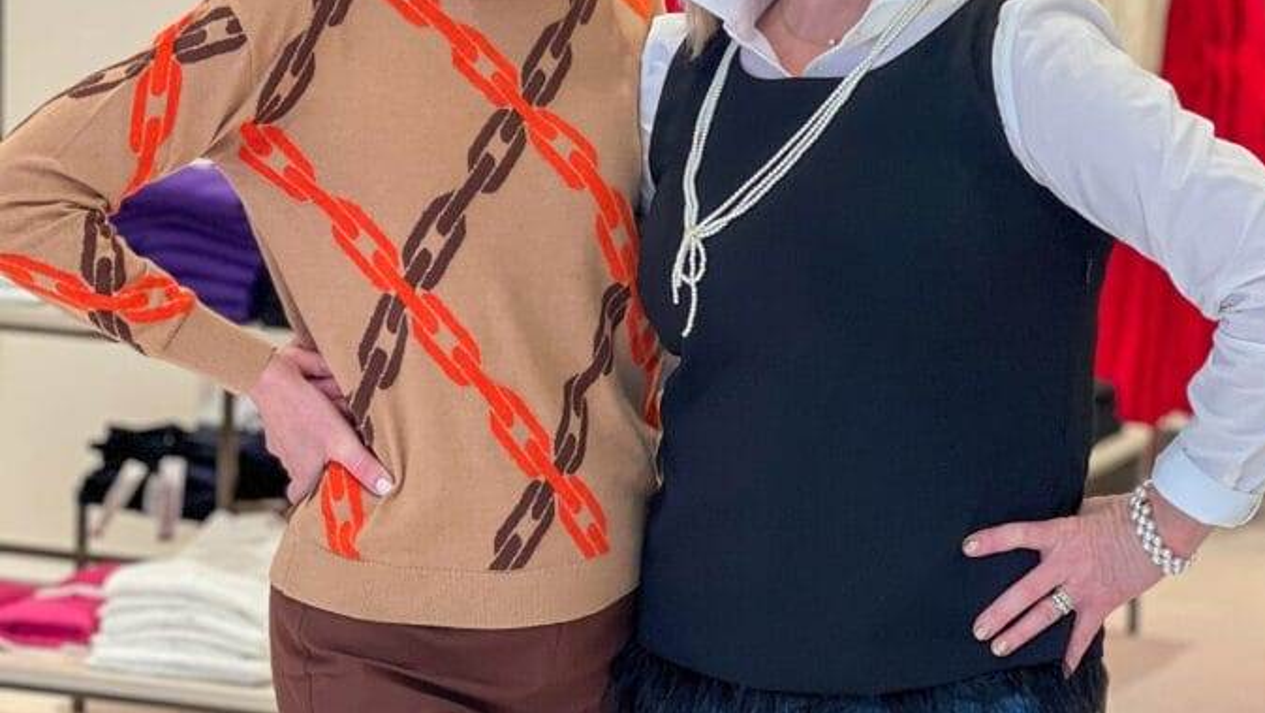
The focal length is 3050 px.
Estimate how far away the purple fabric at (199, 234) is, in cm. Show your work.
Endpoints: (148, 183), (251, 322)
Physical size ≈ 26.2 cm
Size in pixels = √((251 − 148)² + (322 − 183)²) = 173 px
Distance from the camera = focal length × physical size / size in pixels = 3050 × 26.2 / 173 = 461.9 cm
